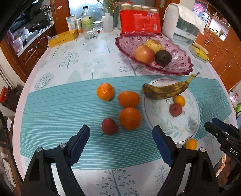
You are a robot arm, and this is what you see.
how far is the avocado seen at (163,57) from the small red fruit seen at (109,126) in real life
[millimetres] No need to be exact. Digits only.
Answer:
267
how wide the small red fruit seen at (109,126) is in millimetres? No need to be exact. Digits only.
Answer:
32
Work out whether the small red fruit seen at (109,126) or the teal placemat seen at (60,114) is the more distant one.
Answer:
teal placemat
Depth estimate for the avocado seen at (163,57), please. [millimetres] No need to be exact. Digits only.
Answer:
257
